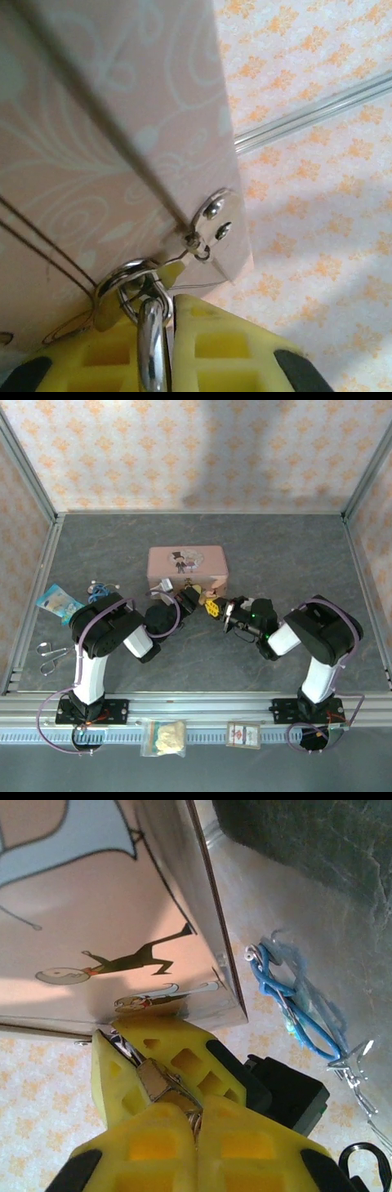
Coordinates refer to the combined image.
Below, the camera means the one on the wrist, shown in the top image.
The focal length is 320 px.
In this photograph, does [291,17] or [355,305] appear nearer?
[291,17]

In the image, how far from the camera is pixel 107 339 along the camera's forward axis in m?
0.070

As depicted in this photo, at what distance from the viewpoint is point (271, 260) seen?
0.700 metres

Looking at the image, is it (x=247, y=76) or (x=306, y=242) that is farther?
(x=306, y=242)

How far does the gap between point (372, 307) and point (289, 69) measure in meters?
0.487

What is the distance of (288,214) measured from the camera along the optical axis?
0.731 m

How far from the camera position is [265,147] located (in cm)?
80.7

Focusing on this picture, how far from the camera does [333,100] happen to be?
783mm

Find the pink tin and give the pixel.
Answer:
(34, 123)

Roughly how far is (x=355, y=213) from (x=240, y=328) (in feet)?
2.308

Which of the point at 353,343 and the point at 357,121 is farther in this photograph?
the point at 357,121

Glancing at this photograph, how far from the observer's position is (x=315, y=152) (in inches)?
30.44

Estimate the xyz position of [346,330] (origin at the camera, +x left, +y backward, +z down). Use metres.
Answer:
(-0.278, -0.617, 0.249)

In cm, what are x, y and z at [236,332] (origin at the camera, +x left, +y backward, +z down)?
(-0.9, -7.2, 3.0)

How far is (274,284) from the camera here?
0.681m

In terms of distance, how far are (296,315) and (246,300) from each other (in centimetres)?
9.7

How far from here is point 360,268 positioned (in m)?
0.655

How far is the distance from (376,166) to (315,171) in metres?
0.124
